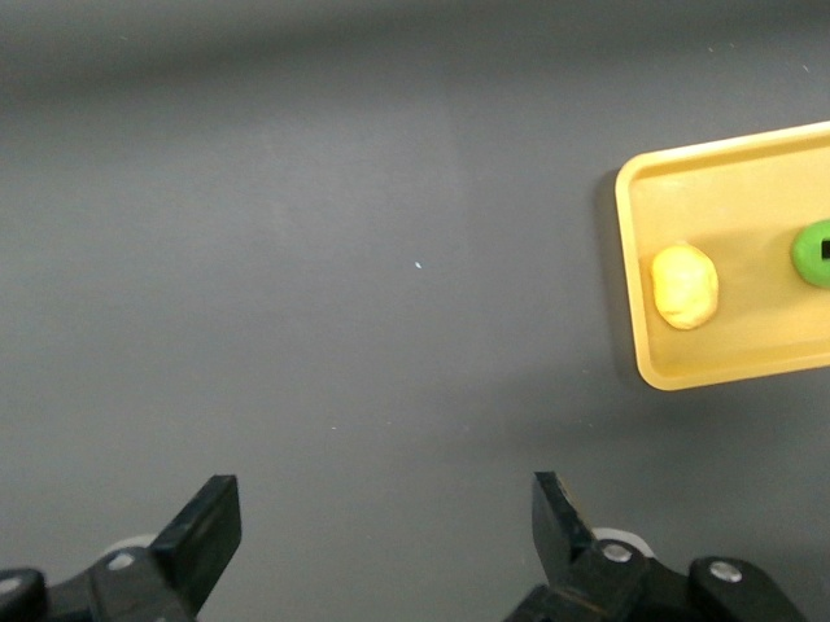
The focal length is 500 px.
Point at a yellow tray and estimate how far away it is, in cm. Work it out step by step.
Pixel: (735, 197)
Endpoints: (720, 142), (750, 376)
Span in pixels = √((750 − 720)² + (376 − 142)²) = 236 px
True span ≈ 25.9 cm
Depth = focal length × true span / span in pixels = 500 × 25.9 / 236 = 54.9 cm
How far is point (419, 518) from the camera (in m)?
0.62
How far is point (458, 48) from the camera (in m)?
0.56
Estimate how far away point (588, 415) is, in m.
0.60
